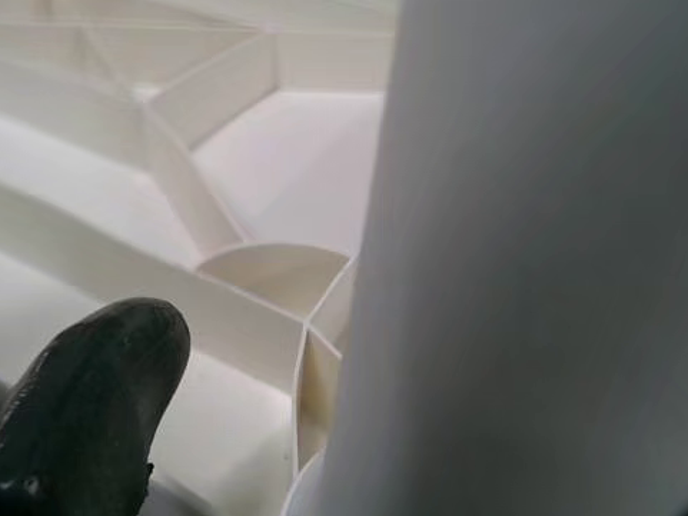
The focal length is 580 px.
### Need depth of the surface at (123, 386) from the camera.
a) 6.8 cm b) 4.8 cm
a

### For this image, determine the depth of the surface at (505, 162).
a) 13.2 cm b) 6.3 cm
b

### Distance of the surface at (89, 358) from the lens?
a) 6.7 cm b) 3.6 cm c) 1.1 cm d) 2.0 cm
a

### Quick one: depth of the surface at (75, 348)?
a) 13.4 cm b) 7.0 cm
b

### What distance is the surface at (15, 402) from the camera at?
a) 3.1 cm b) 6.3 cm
b

